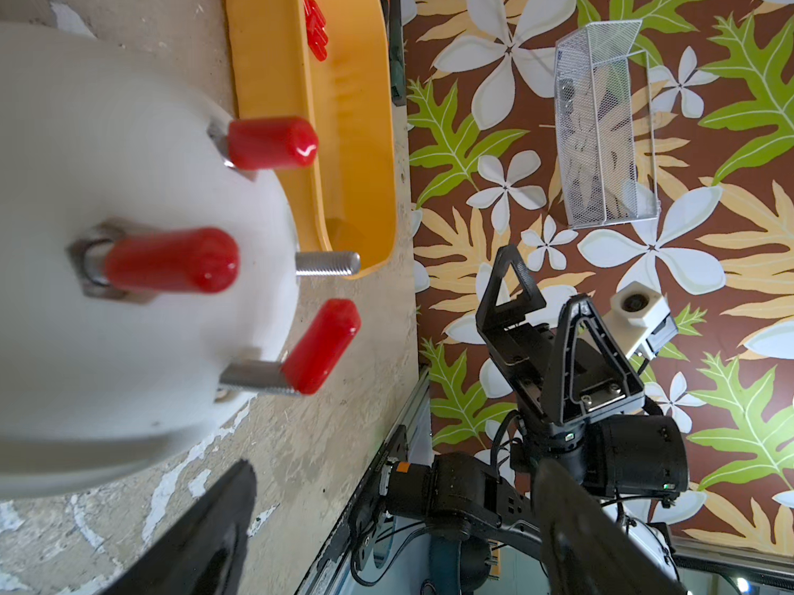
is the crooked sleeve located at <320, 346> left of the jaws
Yes
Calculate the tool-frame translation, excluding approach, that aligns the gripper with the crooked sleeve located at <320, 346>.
Left 2.0 cm / up 3.2 cm
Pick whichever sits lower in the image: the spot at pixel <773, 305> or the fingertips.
The fingertips
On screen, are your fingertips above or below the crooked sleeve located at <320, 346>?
Below
